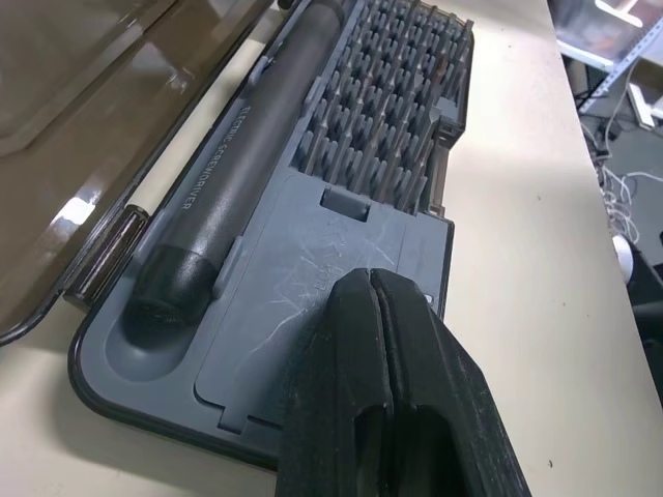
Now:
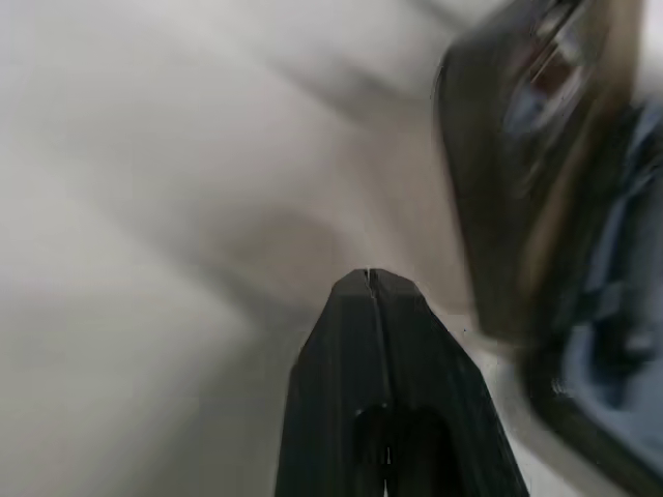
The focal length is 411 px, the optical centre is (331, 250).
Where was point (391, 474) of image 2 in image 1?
on the gripper
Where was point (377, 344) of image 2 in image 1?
on the gripper
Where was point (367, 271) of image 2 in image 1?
on the gripper
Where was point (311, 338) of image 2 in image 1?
on the gripper
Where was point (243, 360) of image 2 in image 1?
out of view
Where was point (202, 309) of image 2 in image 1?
out of view
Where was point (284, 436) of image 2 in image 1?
on the gripper
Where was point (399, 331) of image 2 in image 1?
on the gripper
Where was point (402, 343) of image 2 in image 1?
on the gripper
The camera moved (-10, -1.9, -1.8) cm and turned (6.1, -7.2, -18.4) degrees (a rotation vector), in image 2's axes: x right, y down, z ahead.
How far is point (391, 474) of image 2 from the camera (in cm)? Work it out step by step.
Same point in image 1: it moves with the camera, so can't triangulate
Depth ≈ 6.2 cm
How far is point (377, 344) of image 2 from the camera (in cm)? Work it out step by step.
Same point in image 1: it moves with the camera, so can't triangulate
Depth ≈ 6.5 cm
